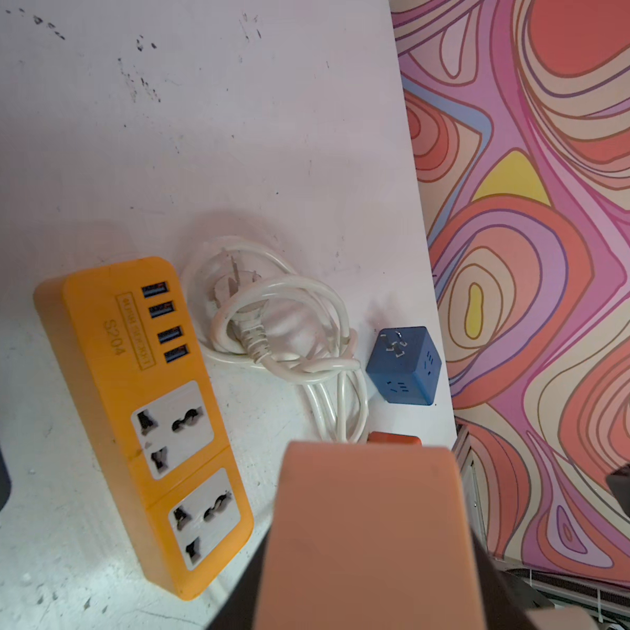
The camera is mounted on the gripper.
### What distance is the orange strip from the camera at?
7 inches

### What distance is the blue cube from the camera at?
15 inches

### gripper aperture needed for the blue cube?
3 inches

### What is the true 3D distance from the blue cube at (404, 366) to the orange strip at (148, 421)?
10 inches

